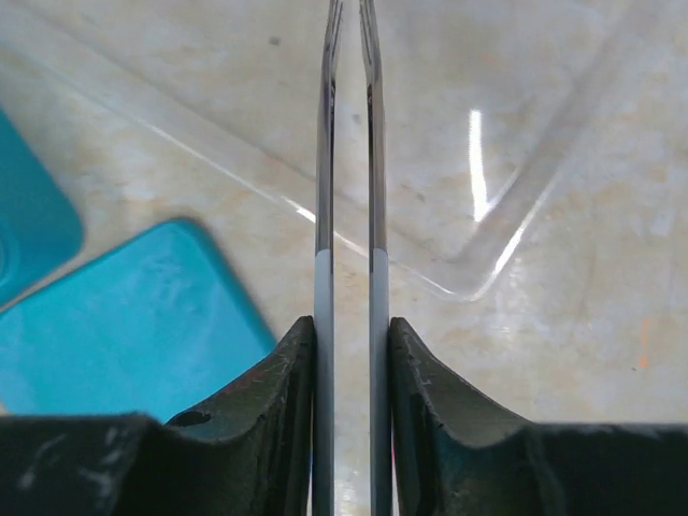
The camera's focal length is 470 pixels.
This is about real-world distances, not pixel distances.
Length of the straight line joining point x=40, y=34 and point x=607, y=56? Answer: 30.8 cm.
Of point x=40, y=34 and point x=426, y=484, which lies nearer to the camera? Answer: Point x=426, y=484.
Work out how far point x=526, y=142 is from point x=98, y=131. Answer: 24.3 cm.
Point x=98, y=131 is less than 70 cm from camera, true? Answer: Yes.
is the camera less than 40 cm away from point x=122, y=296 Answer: Yes.
